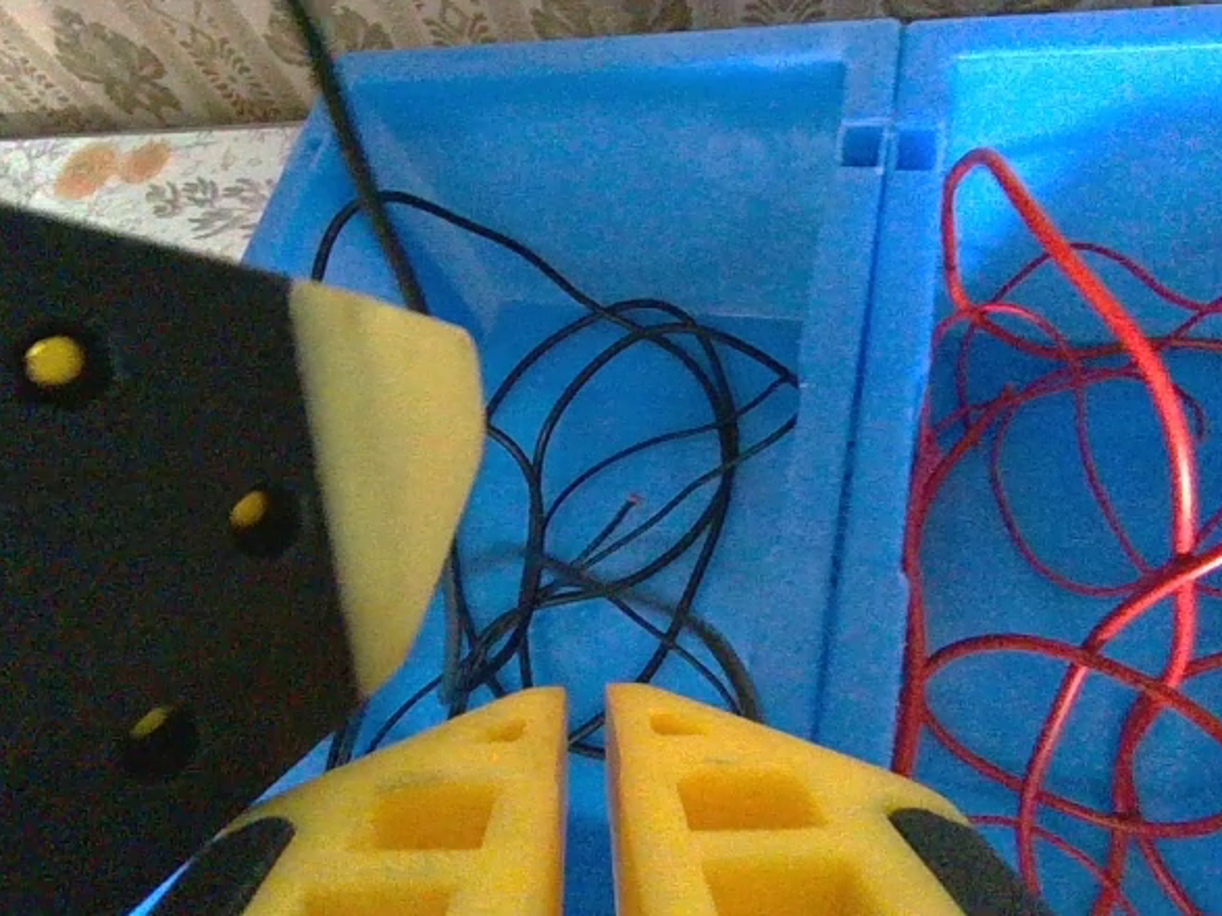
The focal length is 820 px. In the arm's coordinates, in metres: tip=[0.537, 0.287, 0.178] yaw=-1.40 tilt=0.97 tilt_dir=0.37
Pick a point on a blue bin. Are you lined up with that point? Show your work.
Blue bin: pixel (1108, 109)
Where the gripper would land, going straight down: (738, 803)
Error right in the picture: about 0.105 m
Error up in the picture: about 0.126 m
Picture right, in the arm's axes = (cos(yaw), sin(yaw)) = (cos(-1.40), sin(-1.40)) = (0.170, -0.985)
Picture up, in the arm's axes = (-sin(yaw), cos(yaw)) = (0.985, 0.170)
Move = error right * picture right + error up * picture up = 0.105 * (0.170, -0.985) + 0.126 * (0.985, 0.170) = (0.142, -0.082) m
Goal = tip + move = (0.537, 0.287) + (0.142, -0.082) = (0.679, 0.205) m
Length of the move = sqrt(0.142^2 + (-0.082)^2) = 0.164 m
Lined up (within 0.02 m)? 0.164 >= 0.02, so no
